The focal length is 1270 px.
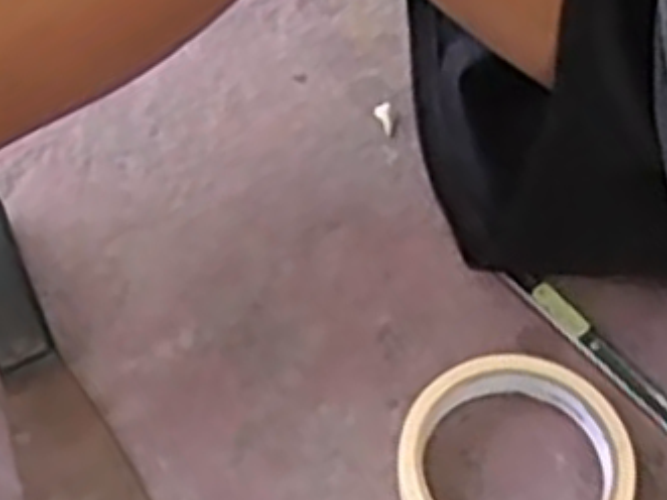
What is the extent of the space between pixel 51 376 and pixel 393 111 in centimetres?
21.2

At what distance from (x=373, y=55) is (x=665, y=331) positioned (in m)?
0.201

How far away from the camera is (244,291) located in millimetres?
577

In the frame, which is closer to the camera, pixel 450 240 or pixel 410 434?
pixel 410 434

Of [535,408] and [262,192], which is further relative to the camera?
[262,192]

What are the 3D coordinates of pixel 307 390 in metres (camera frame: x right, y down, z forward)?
(-0.012, 0.061, 0.558)

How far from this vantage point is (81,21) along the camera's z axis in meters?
0.294

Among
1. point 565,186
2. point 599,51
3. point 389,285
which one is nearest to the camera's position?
point 599,51

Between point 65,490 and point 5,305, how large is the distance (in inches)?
3.60

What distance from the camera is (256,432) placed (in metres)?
0.549

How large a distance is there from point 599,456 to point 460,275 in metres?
0.103

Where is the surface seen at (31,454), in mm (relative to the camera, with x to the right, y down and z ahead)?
(-129, 87, 536)

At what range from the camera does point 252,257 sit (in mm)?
588

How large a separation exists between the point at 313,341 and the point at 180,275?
0.232 ft

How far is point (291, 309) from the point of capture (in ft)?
1.880

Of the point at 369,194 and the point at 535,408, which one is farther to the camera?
the point at 369,194

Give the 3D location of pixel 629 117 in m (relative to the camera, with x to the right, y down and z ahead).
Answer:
(0.109, -0.049, 0.475)

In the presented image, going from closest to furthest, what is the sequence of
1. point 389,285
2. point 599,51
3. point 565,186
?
1. point 599,51
2. point 565,186
3. point 389,285

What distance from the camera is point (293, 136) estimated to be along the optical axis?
62.8 centimetres

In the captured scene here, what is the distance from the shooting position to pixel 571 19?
1.555ft

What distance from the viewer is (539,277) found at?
57.1cm

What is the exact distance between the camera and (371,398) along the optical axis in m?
0.554

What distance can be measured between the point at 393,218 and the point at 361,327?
0.059 meters
